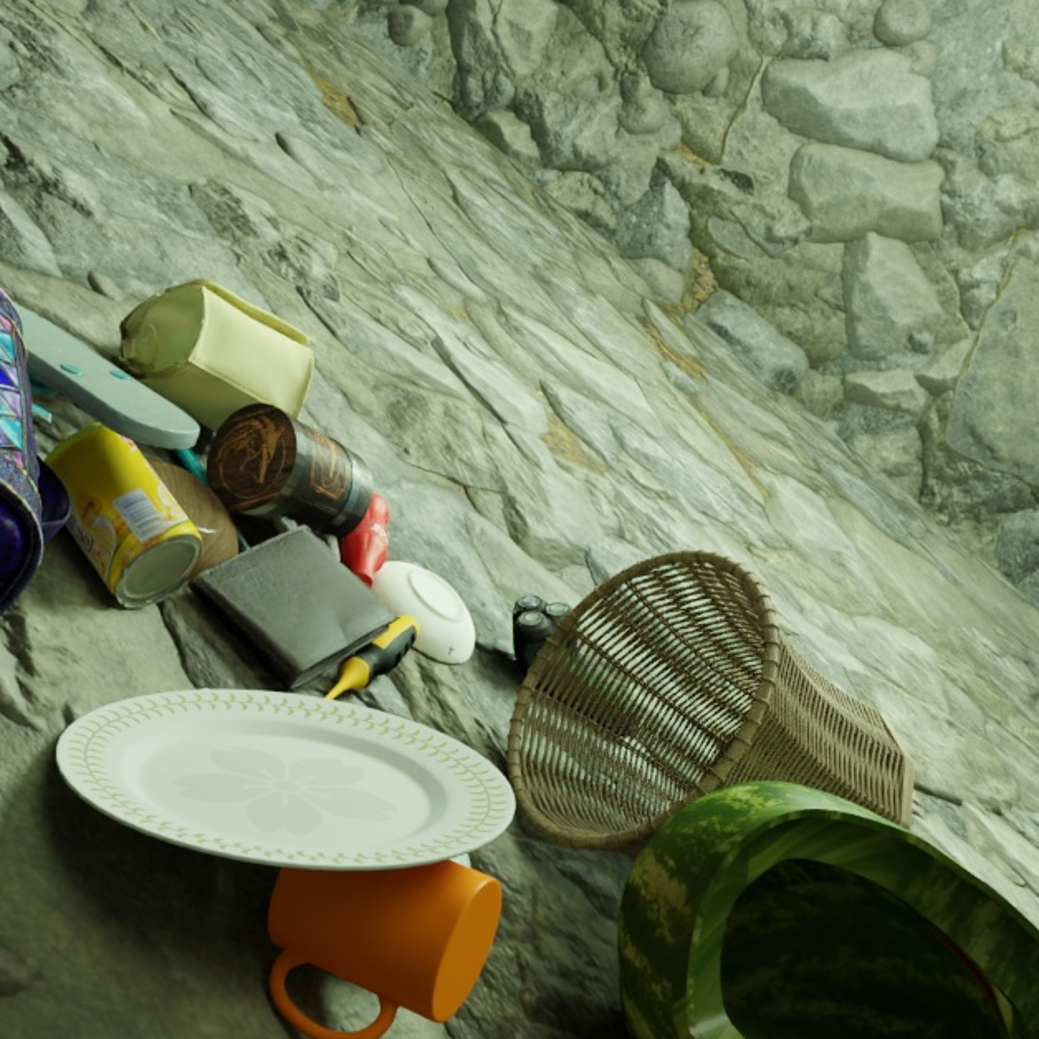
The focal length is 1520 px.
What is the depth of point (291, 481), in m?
1.08
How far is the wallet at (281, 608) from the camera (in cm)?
102.7
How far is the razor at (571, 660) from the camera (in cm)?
122.4
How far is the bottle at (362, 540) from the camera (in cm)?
118.0
